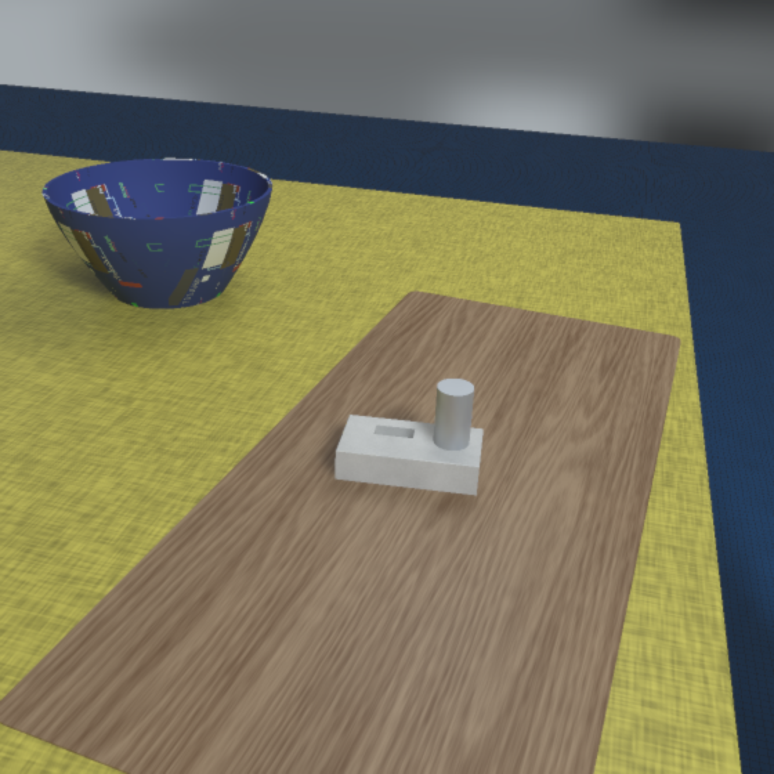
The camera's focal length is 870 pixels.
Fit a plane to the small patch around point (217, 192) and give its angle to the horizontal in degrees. 68
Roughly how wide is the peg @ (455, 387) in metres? 0.020
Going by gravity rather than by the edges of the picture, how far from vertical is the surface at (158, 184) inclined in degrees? 21
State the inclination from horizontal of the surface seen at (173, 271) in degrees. 62
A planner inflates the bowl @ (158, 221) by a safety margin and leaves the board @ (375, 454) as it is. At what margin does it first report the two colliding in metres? 0.203
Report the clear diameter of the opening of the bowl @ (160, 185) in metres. 0.165
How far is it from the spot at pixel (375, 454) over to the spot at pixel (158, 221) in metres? 0.252
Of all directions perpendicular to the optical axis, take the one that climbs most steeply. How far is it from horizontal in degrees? 62
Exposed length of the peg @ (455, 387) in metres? 0.034
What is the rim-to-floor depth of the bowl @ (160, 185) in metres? 0.081
